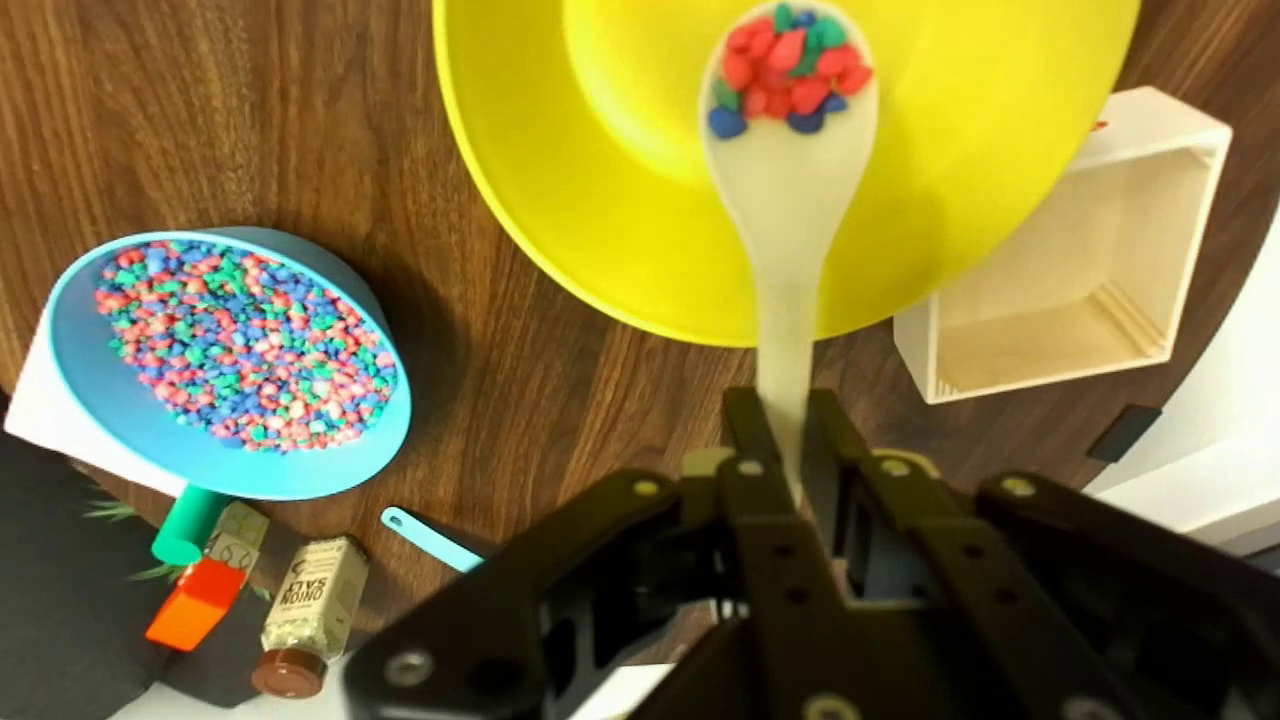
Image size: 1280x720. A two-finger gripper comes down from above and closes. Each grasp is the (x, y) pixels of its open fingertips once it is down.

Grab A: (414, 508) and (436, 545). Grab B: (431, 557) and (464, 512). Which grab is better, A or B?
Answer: B

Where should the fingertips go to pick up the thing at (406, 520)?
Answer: [[410, 553], [492, 521]]

